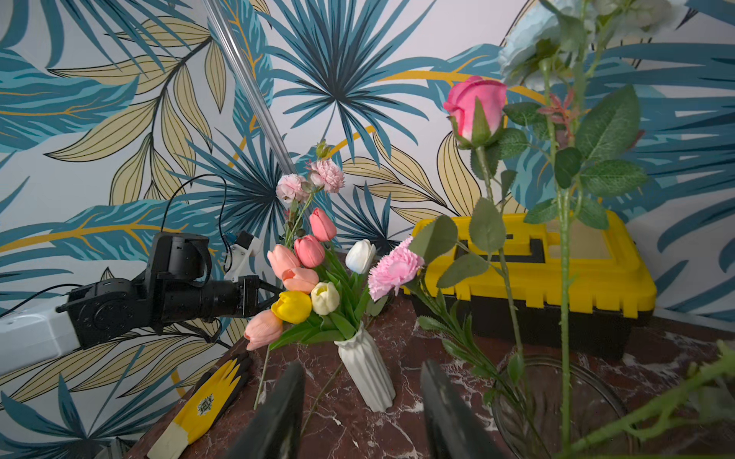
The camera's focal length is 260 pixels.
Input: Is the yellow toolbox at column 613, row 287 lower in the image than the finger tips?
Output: No
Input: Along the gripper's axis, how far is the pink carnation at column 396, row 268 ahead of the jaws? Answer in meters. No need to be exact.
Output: Approx. 0.12 meters
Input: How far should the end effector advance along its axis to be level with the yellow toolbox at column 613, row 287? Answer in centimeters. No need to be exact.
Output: Approx. 21 centimeters
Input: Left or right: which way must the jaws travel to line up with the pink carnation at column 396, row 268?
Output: Right
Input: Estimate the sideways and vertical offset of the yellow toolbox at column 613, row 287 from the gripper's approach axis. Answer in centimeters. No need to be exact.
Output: Right by 33 centimeters; down by 13 centimeters
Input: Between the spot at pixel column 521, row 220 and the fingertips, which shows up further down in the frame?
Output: The fingertips
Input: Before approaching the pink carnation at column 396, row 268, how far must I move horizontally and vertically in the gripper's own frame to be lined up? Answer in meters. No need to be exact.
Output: Right by 0.03 meters; down by 0.04 meters
